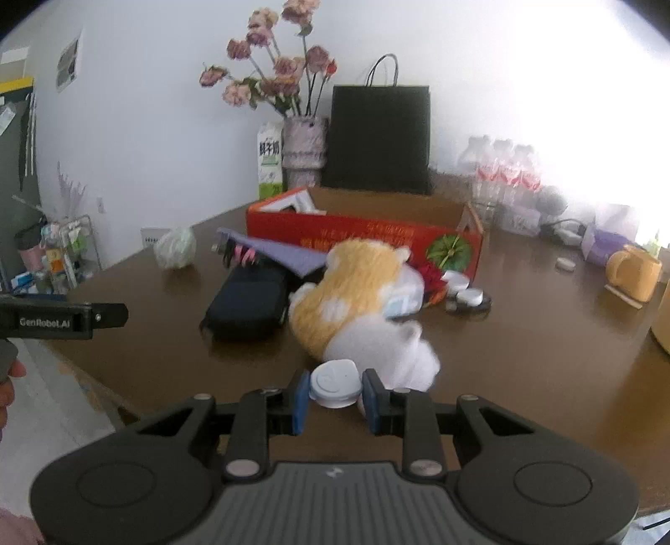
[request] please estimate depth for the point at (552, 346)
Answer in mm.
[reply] Around 270 millimeters.
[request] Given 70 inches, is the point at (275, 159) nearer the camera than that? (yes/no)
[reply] Yes.
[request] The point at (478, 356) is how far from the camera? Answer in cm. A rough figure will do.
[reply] 26 centimeters.
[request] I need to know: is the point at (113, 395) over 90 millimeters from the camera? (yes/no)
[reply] Yes.
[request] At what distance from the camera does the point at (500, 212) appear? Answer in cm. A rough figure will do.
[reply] I'd say 65 centimeters.
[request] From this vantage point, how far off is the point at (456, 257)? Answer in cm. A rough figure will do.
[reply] It's about 37 centimeters away.
